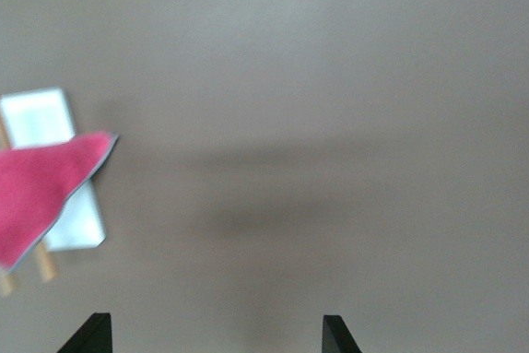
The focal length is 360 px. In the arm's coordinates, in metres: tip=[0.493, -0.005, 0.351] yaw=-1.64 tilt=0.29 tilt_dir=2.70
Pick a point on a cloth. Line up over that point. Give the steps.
Cloth: pixel (5, 195)
Spot straight below the gripper: (260, 142)
Error right in the picture ≈ -0.293 m
Error up in the picture ≈ -0.034 m
Picture right, in the arm's axes = (cos(yaw), sin(yaw)) = (cos(-1.64), sin(-1.64)) = (-0.069, -0.998)
Picture up, in the arm's axes = (-sin(yaw), cos(yaw)) = (0.998, -0.069)
Move = error right · picture right + error up · picture up = -0.293 · (-0.069, -0.998) + (-0.034) · (0.998, -0.069) = (-0.014, 0.295) m
Target = tip + move = (0.493, -0.005) + (-0.014, 0.295) = (0.479, 0.290) m
Distance to move = √((-0.014)² + 0.295²) = 0.295 m
Lined up before moving (within 0.02 m)? 0.295 ≥ 0.02, so no
